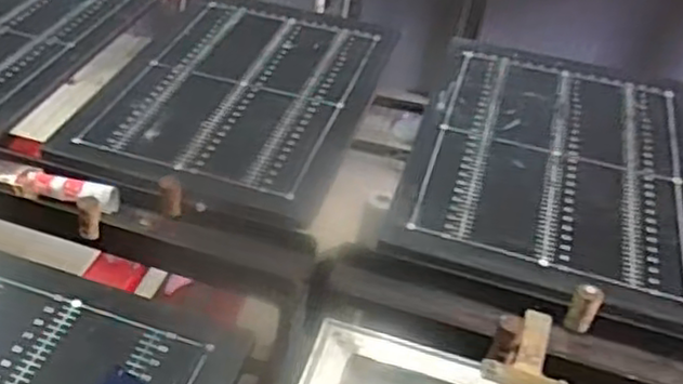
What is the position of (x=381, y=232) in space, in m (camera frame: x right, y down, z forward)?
(0.042, 0.049, 0.913)

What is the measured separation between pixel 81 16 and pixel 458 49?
0.655 m

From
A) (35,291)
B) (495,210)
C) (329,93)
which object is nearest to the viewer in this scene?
(35,291)

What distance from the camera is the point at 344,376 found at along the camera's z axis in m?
0.730

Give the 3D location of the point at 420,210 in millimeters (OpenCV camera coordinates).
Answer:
(92, 25, 956)

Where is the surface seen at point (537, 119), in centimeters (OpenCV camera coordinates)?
(27.6, -10.3, 115.8)

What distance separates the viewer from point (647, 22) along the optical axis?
2.332 meters

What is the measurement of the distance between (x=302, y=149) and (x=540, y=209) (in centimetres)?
32.0

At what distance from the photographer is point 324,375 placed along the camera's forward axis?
715mm

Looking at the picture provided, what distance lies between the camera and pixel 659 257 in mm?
945

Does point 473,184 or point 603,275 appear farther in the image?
point 473,184

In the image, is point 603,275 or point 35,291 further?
point 603,275

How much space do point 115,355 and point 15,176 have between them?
11.58 inches

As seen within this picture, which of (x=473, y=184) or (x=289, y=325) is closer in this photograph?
(x=289, y=325)

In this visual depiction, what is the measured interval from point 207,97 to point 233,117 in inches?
2.49

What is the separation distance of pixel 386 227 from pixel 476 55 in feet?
1.606

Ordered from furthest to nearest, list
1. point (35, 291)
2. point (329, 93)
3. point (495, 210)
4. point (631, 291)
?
point (329, 93), point (495, 210), point (631, 291), point (35, 291)

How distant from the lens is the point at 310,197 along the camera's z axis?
0.983m

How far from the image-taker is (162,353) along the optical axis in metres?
0.739

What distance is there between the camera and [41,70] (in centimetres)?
112.9

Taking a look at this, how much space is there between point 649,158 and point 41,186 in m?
0.821

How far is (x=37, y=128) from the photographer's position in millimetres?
1015

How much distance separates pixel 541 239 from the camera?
94.8 cm
